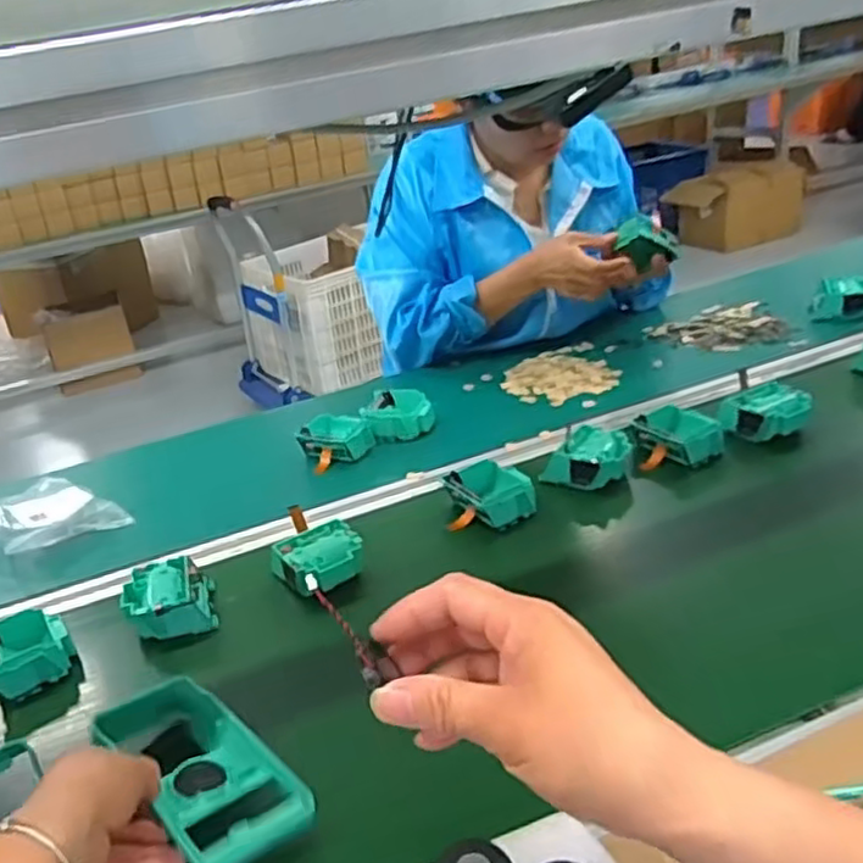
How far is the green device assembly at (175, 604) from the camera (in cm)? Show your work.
Edges: (120, 598), (213, 598)
Real size ~ 8.8 cm
Size in the image = 213 - 120 = 93 px
Focal length ~ 790 px
Depth = focal length * real size / size in the image = 790 * 8.8 / 93 = 74.8 cm
